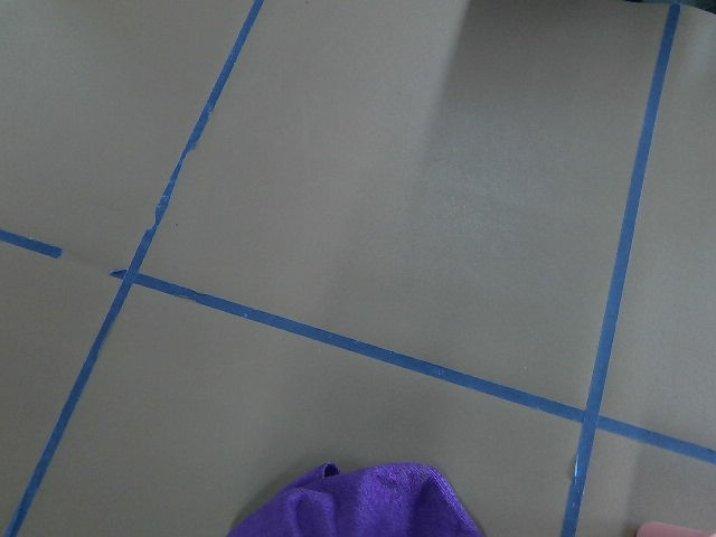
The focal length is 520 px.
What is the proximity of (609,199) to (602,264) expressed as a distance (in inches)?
2.37

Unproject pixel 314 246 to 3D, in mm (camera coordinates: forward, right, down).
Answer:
(454, -39, -18)

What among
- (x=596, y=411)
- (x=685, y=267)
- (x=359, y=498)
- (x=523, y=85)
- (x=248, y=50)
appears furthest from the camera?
(x=248, y=50)

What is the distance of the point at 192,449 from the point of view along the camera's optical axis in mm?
411

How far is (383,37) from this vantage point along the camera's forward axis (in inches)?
20.23

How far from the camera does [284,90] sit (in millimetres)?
504

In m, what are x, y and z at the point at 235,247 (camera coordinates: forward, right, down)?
(0.459, -0.110, -0.017)

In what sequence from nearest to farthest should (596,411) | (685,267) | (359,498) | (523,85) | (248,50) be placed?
(359,498) < (596,411) < (685,267) < (523,85) < (248,50)

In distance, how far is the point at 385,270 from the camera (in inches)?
17.46

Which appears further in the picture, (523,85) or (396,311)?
(523,85)

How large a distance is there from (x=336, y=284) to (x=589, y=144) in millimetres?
259

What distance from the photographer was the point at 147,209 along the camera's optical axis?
1.560 feet

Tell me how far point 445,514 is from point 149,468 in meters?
0.232

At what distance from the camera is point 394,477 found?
38.2cm

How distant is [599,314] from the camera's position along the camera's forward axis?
1.377ft

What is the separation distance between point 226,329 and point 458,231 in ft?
0.707

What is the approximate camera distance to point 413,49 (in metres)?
0.507

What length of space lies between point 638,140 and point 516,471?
30.7cm

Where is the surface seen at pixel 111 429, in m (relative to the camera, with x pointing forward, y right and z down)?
(0.419, -0.201, 0.132)

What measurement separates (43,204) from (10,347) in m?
0.134

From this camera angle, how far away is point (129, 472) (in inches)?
16.07

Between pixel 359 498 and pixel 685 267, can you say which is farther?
pixel 685 267

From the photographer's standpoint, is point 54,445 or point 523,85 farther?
point 523,85
